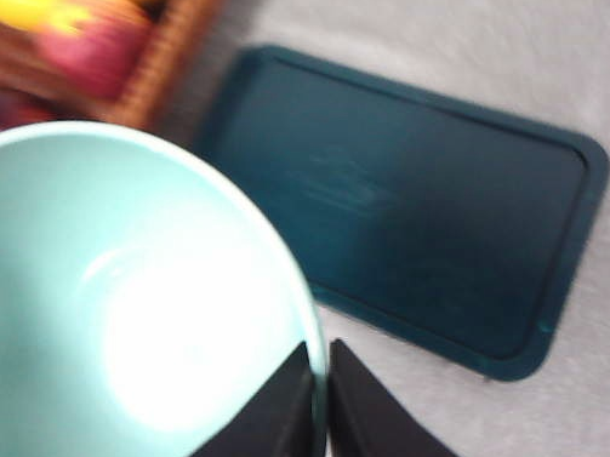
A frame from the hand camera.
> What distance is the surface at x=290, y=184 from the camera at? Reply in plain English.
Roughly 37.6 cm from the viewpoint.
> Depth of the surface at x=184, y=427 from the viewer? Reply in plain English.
It's roughly 16.3 cm from the lens.
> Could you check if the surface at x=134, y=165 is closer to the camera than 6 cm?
No.
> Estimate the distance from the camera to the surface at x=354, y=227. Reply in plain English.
Close to 35.7 cm.
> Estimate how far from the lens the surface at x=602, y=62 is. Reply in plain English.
About 35.4 cm from the camera.
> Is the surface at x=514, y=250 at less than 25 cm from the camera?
No.
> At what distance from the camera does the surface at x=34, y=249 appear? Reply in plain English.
That's 15.5 cm.
